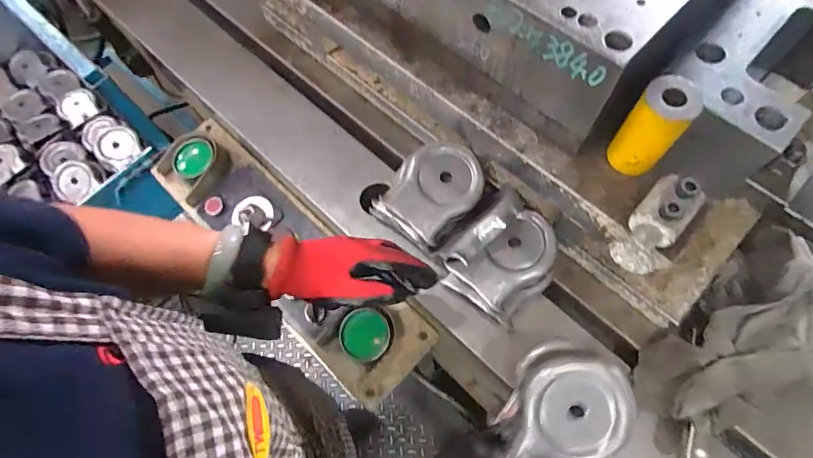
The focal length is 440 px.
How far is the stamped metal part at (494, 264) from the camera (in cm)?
52.8
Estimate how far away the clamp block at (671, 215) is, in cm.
42.5
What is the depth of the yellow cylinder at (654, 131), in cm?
43.6
